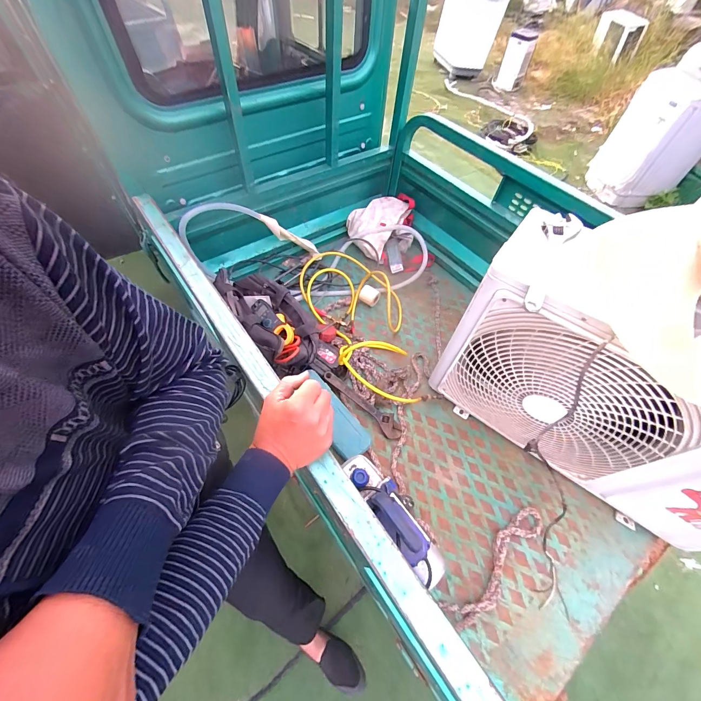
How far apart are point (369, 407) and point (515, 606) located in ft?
1.969

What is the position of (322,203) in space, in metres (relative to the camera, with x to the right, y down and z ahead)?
(-0.114, -0.602, 1.314)

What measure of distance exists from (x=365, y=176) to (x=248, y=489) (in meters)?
1.367

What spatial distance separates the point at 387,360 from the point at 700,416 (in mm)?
738

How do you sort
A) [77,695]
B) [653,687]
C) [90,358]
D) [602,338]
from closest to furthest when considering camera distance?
[77,695]
[90,358]
[602,338]
[653,687]

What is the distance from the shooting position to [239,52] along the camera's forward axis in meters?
2.030

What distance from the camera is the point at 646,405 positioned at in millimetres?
600

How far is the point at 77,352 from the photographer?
222 mm

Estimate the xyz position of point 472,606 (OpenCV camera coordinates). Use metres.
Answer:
(0.287, 0.603, 0.758)

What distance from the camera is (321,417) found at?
1.401 feet

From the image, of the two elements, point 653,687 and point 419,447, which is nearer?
point 419,447

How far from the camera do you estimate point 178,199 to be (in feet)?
3.452

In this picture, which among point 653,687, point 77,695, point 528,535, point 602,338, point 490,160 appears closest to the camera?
point 77,695

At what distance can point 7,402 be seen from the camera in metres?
0.180

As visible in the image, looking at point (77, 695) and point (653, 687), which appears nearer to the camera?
point (77, 695)

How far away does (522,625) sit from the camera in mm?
760

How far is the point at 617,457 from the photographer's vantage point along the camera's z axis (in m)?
0.733

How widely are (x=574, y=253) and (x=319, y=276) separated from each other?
33.94 inches

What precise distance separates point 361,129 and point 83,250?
1357mm

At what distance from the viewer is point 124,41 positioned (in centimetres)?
78.4

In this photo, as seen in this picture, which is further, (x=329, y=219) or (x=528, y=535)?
(x=329, y=219)

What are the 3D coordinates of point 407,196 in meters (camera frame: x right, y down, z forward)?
(0.247, -0.668, 1.393)

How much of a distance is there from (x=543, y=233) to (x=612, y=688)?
5.176ft
